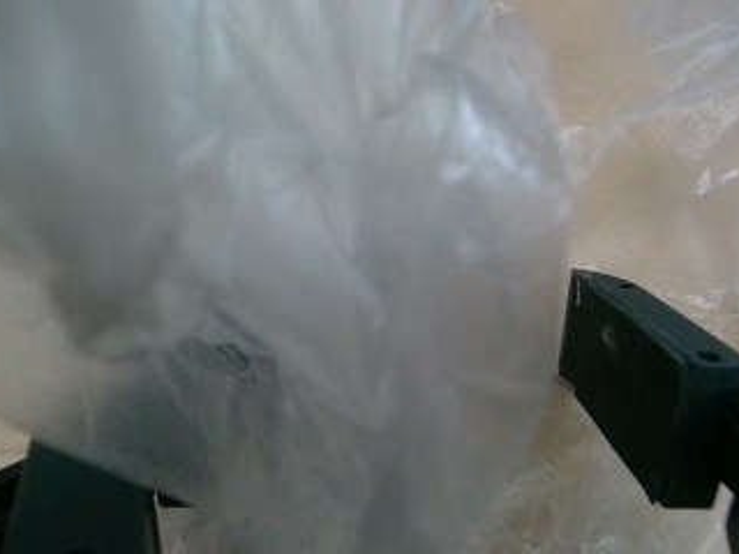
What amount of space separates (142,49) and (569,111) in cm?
11.7

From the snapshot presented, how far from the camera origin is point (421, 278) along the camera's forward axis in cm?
9.9

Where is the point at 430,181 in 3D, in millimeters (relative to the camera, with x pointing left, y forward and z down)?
(-14, 115, -22)

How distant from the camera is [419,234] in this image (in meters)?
0.105

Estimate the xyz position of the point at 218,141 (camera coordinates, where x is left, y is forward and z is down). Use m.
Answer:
(0.034, 0.112, -0.030)

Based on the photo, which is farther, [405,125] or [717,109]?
[717,109]

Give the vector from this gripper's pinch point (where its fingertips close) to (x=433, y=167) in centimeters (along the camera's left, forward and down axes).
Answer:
(-0.6, 0.5, -3.3)

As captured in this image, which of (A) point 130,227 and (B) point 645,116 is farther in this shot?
(B) point 645,116

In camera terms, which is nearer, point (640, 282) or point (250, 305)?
point (250, 305)

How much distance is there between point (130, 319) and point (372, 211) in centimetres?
5.2

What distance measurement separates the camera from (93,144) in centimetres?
10.5

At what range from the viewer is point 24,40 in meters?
0.108

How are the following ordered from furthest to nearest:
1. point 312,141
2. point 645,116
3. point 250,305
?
point 645,116
point 312,141
point 250,305

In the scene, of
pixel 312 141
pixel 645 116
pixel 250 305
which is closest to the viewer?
pixel 250 305

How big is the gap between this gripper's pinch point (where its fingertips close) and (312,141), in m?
0.044

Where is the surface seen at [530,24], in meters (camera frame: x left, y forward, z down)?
(-0.056, 0.173, -0.088)

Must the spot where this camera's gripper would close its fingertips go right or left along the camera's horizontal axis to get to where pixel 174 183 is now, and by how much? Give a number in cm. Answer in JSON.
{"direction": "left", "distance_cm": 5.0}

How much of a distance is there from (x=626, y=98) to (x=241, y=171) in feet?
0.406

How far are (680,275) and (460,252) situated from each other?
6.1 cm

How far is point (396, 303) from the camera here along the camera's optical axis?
97 millimetres

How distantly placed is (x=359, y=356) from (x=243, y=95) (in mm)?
70

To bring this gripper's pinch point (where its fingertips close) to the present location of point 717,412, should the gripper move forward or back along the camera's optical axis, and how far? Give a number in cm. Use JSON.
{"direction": "back", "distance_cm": 4.7}

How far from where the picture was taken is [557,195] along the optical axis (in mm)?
116

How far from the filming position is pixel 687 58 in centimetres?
16.8

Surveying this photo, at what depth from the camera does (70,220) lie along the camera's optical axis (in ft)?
0.324

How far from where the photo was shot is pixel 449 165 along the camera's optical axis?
0.119 metres
